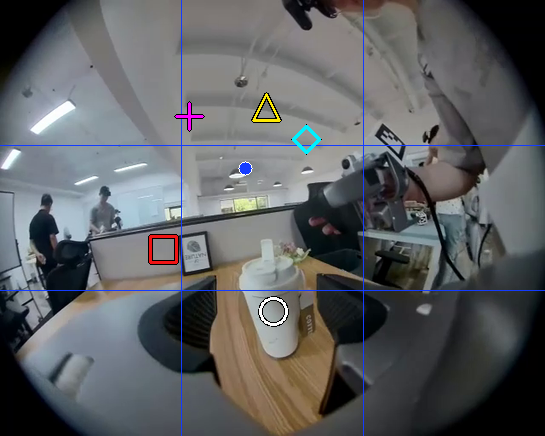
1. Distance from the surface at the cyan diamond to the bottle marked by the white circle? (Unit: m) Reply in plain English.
The distance of the bottle marked by the white circle from the surface at the cyan diamond is about 6.06 m.
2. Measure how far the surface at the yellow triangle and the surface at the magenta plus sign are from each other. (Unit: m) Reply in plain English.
The direct distance between the surface at the yellow triangle and the surface at the magenta plus sign works out to 2.15 m.
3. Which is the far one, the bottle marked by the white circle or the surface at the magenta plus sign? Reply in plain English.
Comparing the surface at the magenta plus sign and the bottle marked by the white circle, the more distant object is the surface at the magenta plus sign.
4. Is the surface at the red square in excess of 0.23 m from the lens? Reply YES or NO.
YES
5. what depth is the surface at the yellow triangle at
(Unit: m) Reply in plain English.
In this image, the depth of the surface at the yellow triangle is roughly 2.96 m.
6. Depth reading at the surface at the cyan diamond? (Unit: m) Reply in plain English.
The camera sees the surface at the cyan diamond at a depth of 4.89 m.
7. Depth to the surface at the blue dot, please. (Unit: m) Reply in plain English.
In this image, the depth of the surface at the blue dot is roughly 6.03 m.
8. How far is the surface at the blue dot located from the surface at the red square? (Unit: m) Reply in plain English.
In the real scene, the surface at the blue dot and the surface at the red square are separated by 6.08 m, point to point.
